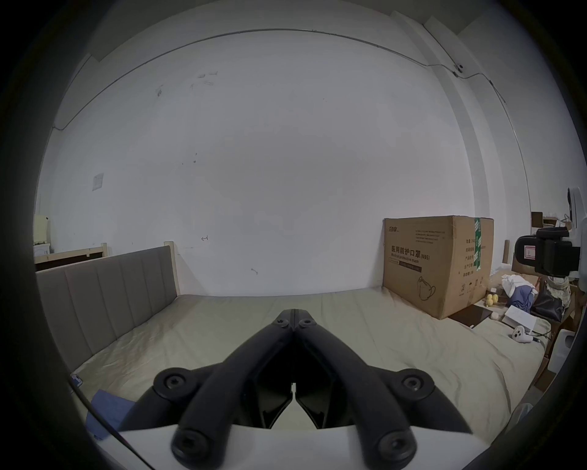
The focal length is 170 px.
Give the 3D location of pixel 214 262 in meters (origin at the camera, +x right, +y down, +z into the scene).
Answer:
(-0.529, 0.180, 1.072)

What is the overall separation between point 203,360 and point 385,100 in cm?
211.7

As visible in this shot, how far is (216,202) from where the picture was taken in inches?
41.43

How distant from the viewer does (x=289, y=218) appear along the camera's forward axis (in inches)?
43.24

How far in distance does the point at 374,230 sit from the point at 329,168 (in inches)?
21.32

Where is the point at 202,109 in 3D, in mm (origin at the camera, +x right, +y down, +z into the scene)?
(-713, -987, 990)

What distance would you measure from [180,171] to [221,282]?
838 mm

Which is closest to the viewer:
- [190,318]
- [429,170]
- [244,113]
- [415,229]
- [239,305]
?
[190,318]

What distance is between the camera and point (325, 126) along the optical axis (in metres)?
1.082

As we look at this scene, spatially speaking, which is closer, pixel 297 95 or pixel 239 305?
pixel 239 305

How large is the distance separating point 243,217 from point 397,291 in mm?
1115

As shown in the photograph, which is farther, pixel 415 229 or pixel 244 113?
pixel 244 113

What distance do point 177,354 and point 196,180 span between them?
1033 millimetres

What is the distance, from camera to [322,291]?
1141mm

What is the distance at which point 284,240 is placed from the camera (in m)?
1.103

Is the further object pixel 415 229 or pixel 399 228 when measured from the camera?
pixel 399 228

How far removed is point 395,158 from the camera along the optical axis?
1.136 meters

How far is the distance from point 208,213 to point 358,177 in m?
1.054

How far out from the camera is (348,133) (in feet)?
3.600

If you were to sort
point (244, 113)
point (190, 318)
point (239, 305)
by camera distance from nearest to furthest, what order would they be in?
point (190, 318) < point (239, 305) < point (244, 113)

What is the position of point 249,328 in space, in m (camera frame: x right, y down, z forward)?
(-0.200, 0.414, 0.685)

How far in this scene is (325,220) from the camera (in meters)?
1.118

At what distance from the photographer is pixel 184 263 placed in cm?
105.1
